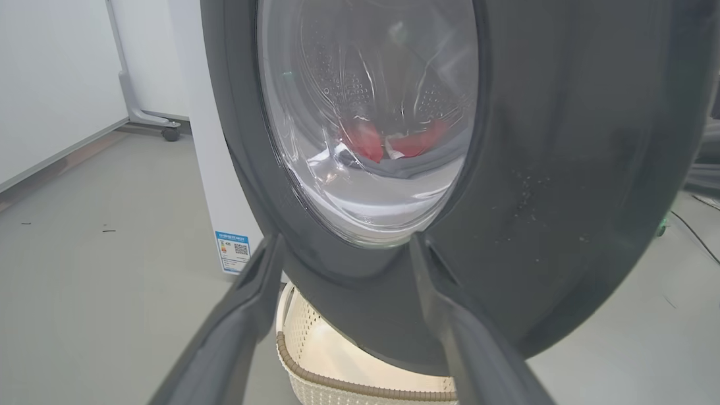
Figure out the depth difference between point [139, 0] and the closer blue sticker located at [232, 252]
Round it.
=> About 23 centimetres.
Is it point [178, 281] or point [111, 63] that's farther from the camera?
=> Point [111, 63].
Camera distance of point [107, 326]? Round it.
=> About 47 centimetres.
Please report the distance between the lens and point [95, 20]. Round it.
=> About 79 centimetres.
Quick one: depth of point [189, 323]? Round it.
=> About 52 centimetres.
